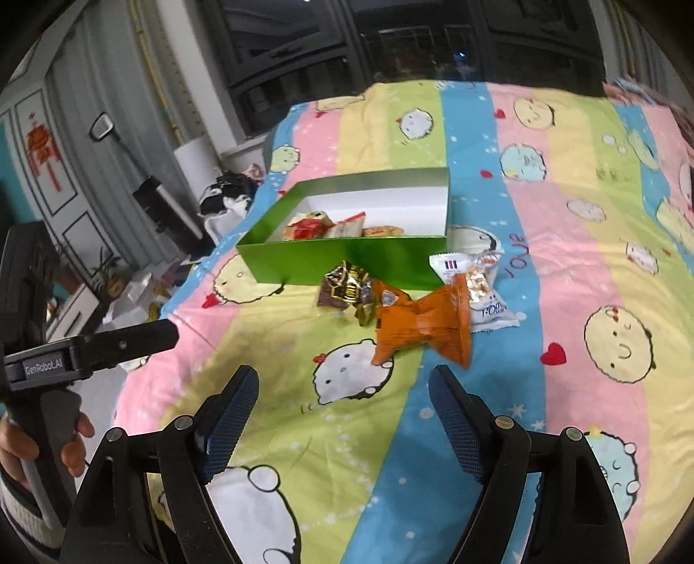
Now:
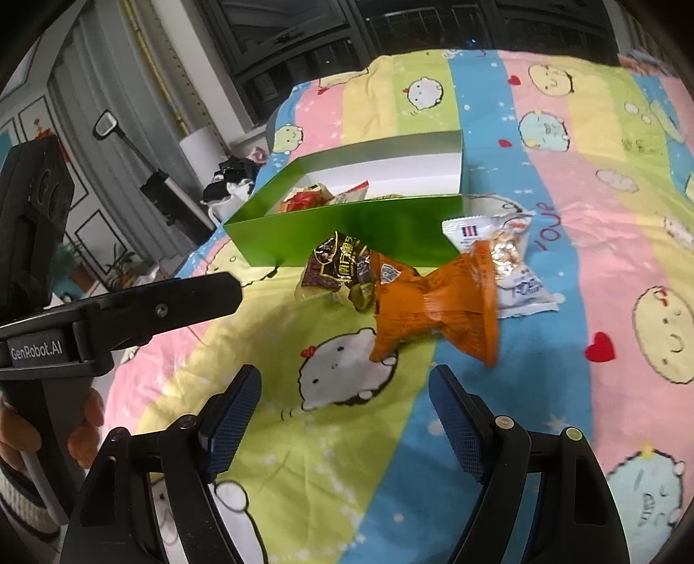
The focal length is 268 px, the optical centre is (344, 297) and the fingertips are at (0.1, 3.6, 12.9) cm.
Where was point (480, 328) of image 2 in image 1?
[457, 340]
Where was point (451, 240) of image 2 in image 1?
[436, 271]
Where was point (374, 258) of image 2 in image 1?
[376, 285]
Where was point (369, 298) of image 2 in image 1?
[370, 315]
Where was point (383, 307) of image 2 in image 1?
[384, 324]
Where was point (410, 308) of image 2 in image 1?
[406, 325]
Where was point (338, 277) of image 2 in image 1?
[346, 298]
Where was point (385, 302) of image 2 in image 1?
[386, 320]
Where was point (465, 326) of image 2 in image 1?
[446, 338]
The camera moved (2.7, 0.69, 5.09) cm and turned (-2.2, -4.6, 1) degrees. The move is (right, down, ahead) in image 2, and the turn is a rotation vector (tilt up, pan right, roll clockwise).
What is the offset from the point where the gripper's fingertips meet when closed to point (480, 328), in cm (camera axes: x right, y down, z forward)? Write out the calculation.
Match in image 1: (457, 340)
Lens distortion: too large to triangulate
Estimated depth ≈ 14.3 cm
Right of the camera ≈ 8.0 cm
Down from the camera ≈ 1.9 cm
Offset = (right, down, depth) - fingertips = (8.0, 1.9, 14.3) - (0.1, 3.6, 12.9) = (7.9, -1.7, 1.4) cm
Is that point where the fingertips would close? no
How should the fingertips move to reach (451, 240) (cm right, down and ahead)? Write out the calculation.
Match in image 1: (436, 271)
Lens distortion: too large to triangulate
Estimated depth ≈ 18.1 cm
Right of the camera ≈ 7.8 cm
Down from the camera ≈ -4.1 cm
Offset = (right, down, depth) - fingertips = (7.8, -4.1, 18.1) - (0.1, 3.6, 12.9) = (7.7, -7.7, 5.2) cm
Is that point where the fingertips would close? no
